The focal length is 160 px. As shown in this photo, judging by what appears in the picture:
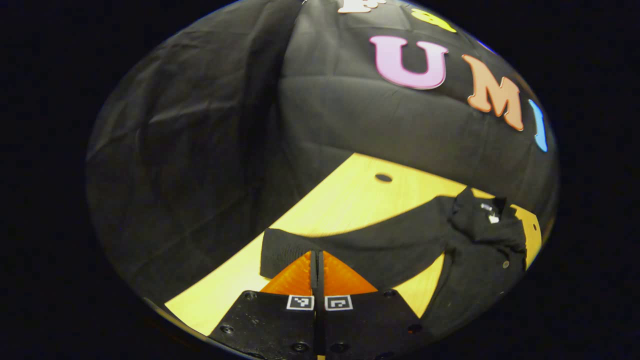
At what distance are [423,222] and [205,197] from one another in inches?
23.06

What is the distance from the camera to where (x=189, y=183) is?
335 millimetres

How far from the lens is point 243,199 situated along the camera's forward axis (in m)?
0.585

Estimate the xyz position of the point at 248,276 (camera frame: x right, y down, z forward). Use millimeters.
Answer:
(-95, 144, 159)

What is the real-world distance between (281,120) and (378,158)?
487mm

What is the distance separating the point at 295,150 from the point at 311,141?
4.24 inches

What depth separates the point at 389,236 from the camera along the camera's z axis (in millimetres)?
235

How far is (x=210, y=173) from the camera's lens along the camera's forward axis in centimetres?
40.3

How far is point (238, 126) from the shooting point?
462 millimetres

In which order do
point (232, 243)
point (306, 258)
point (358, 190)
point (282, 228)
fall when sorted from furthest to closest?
point (232, 243) > point (358, 190) > point (282, 228) > point (306, 258)

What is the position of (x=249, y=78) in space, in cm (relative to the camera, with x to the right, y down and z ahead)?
(-25.3, -42.4, 41.4)

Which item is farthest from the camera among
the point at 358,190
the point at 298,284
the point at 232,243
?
the point at 232,243

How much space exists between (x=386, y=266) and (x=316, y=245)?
11.0 cm

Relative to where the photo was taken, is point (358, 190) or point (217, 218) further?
point (217, 218)

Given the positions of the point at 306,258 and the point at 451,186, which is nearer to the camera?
the point at 306,258

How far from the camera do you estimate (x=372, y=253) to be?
0.675ft

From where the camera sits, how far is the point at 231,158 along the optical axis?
476 millimetres

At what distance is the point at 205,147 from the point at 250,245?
0.351m

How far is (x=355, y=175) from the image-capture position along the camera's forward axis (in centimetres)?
42.4

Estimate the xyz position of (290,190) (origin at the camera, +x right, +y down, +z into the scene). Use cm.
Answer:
(-16.1, 5.4, 85.3)

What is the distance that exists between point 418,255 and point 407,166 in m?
0.425

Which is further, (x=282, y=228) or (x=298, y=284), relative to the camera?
(x=282, y=228)

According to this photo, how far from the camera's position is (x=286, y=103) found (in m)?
0.637
